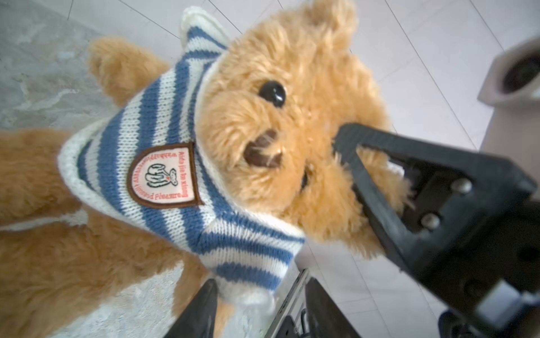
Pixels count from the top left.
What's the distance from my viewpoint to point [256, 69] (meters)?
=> 0.087 meters
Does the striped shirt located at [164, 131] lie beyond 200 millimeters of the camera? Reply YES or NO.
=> NO
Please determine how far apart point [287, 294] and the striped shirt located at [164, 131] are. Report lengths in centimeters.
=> 58.2 centimeters
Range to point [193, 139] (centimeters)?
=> 9.3 centimeters
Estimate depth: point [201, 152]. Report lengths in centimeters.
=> 8.6 centimeters
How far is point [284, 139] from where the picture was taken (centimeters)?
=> 8.5 centimeters
